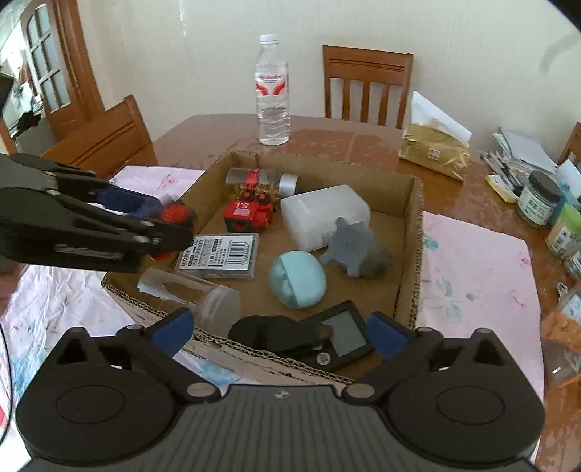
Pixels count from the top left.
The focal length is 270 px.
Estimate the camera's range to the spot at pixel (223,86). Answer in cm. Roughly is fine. Maybe 123cm.
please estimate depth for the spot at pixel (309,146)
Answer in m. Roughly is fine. The camera is 0.49m from the spot at pixel (309,146).
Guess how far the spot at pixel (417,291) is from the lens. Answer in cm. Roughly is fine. Approximately 18cm.
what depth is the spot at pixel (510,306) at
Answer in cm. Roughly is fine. Approximately 23cm.
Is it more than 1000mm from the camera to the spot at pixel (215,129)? no
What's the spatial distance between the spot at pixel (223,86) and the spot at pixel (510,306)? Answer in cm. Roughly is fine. Roughly 149cm.
